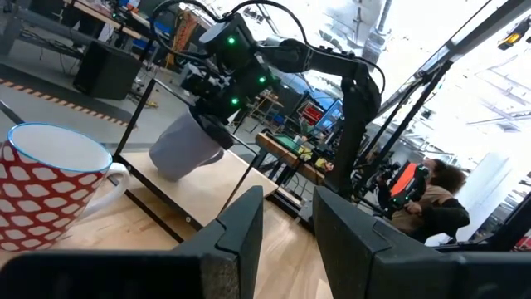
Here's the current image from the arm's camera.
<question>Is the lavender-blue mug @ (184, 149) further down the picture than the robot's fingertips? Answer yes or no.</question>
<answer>No.</answer>
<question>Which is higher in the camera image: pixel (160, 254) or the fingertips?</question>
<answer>In the camera image, the fingertips appear higher than pixel (160, 254).</answer>
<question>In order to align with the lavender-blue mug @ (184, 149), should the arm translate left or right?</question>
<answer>The lavender-blue mug @ (184, 149)? left.</answer>
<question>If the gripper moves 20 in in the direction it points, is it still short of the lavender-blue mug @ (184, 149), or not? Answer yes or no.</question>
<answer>no</answer>
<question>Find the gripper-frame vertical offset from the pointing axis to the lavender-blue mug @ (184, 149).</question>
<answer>Move the gripper 3.1 in down.</answer>
